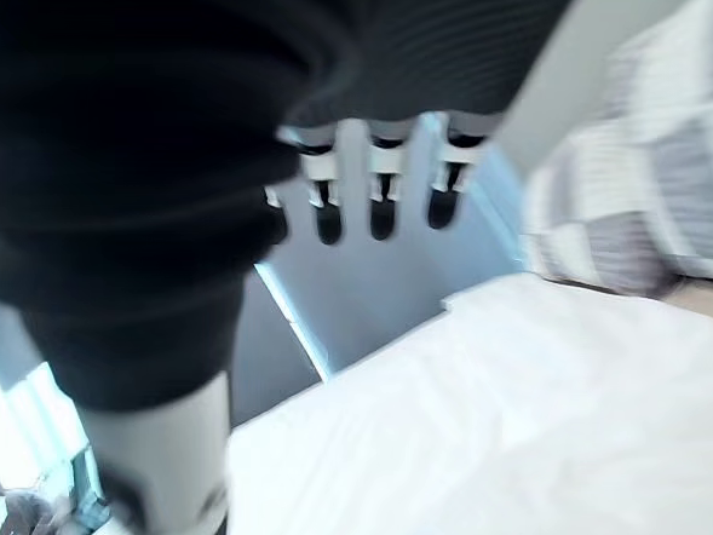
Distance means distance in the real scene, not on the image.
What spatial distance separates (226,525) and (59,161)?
105 millimetres

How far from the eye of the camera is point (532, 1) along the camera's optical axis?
73mm

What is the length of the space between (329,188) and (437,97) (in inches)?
3.35

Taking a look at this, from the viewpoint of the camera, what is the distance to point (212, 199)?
55 mm

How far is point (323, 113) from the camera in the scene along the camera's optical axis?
97 millimetres

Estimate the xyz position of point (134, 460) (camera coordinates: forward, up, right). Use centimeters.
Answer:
(7.3, -3.9, -4.5)

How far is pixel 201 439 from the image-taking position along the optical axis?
0.078 metres

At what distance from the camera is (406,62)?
78 mm

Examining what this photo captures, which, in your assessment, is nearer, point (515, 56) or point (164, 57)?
point (164, 57)

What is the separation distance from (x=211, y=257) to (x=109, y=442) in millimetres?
46

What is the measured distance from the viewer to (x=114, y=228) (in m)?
0.052

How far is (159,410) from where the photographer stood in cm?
7.0

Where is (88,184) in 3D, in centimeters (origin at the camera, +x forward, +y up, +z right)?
(4.7, 1.1, -3.4)

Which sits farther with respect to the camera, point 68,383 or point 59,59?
point 68,383

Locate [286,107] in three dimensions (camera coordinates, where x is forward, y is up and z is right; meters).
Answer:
(0.059, 0.024, -0.011)

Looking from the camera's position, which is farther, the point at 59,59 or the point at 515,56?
the point at 515,56

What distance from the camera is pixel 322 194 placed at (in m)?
0.171

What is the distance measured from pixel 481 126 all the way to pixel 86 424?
0.447 feet

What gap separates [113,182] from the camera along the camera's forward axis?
0.048 m
